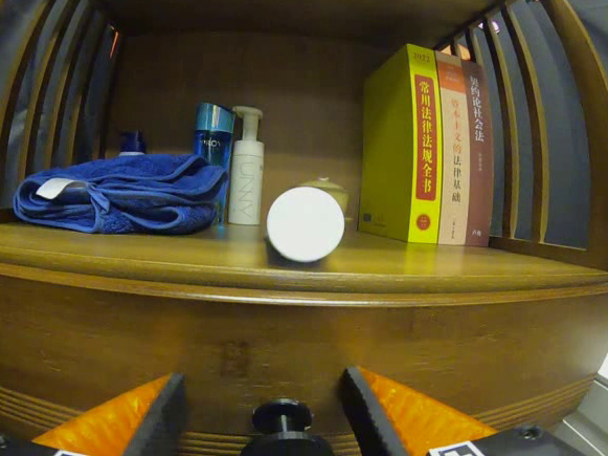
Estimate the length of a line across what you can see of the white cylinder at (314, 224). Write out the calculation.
Actual size ~ 4.0 cm
Opposite edges: (267, 224), (343, 224)
Size in pixels = 343 - 267 = 76 px
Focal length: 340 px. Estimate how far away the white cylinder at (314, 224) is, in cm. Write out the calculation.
Distance from the camera = focal length * actual size / size in pixels = 340 * 4.0 / 76 = 17.9 cm
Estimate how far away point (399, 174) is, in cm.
38.7
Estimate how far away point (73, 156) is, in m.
0.424
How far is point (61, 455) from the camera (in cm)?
6.5
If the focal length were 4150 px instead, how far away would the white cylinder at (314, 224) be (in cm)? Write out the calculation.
Distance from the camera = focal length * actual size / size in pixels = 4150 * 4.0 / 76 = 218.4 cm
